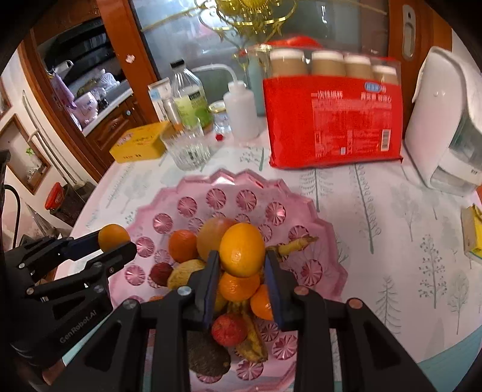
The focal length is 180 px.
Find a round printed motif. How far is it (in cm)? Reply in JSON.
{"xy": [186, 204], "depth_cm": 25.5}
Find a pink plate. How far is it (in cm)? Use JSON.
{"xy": [283, 215], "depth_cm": 21.8}
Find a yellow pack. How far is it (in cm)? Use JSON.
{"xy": [139, 143], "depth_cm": 38.7}
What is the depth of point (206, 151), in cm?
35.8
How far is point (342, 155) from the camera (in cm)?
26.9
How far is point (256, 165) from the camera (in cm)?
33.8
